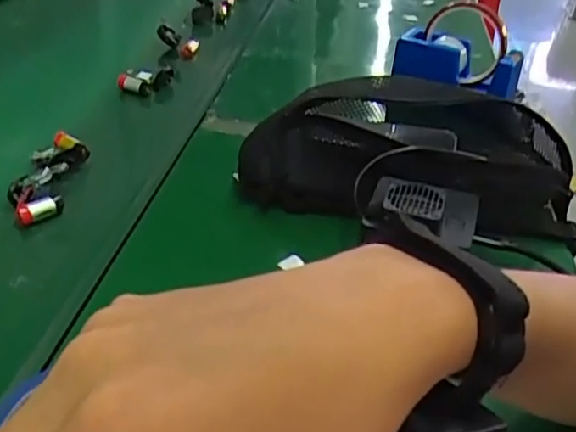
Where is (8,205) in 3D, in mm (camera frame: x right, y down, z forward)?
(-225, -8, 492)

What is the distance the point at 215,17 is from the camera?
0.95 meters

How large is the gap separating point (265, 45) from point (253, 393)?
2.830ft

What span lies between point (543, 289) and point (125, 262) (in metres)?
0.44

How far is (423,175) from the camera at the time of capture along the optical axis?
482mm

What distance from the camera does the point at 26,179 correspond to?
0.50m

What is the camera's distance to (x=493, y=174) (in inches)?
19.13

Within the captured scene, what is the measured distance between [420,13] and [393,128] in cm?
53.1

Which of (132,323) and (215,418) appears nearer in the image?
(215,418)

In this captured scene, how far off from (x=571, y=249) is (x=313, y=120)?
0.23 meters

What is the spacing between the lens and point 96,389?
131 mm

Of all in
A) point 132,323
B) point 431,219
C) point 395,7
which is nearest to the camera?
point 132,323

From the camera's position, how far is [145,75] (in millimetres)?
715

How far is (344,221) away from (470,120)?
15.8cm

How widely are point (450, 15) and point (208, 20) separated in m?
0.43

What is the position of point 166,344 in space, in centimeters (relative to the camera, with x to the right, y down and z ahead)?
(-2.9, 3.1, 14.7)

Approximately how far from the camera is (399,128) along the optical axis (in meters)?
0.55

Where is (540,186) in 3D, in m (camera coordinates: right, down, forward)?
(0.206, -0.024, 0.503)

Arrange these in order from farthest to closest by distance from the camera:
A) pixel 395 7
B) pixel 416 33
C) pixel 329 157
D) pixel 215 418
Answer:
pixel 395 7
pixel 416 33
pixel 329 157
pixel 215 418

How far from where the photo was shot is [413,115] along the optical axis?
546mm

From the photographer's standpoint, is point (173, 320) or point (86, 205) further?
point (86, 205)

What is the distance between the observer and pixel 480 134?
1.944 ft

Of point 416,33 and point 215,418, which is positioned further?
point 416,33
